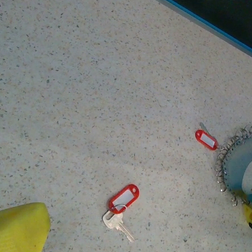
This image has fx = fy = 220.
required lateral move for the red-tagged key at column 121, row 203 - left
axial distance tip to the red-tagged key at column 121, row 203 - 148 millimeters
